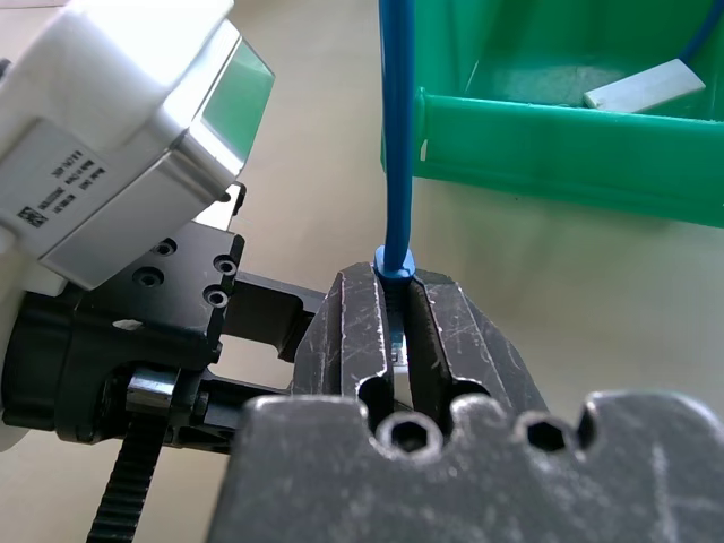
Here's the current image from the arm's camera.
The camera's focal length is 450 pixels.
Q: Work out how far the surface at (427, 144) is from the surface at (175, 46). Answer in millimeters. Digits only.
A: 111
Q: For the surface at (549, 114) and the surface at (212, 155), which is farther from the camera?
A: surface at (549, 114)
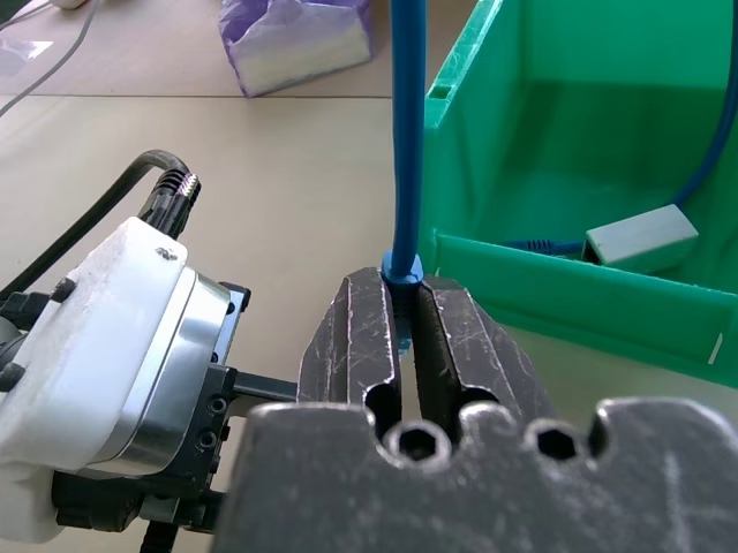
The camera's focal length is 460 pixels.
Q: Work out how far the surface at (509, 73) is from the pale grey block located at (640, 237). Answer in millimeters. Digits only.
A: 107
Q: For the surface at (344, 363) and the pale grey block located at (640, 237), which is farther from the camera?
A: pale grey block located at (640, 237)
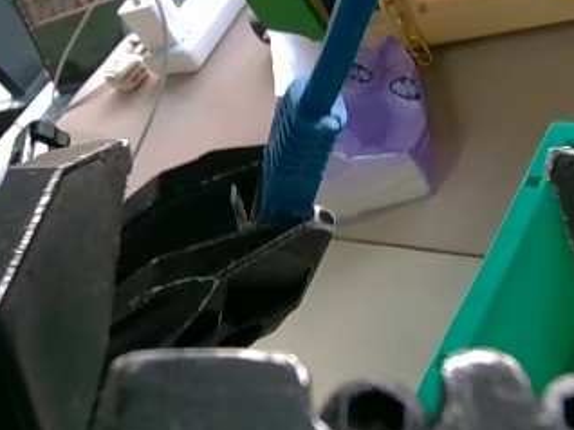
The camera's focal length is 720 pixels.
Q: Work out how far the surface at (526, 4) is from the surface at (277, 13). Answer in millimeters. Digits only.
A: 180
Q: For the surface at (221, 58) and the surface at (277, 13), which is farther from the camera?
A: surface at (221, 58)
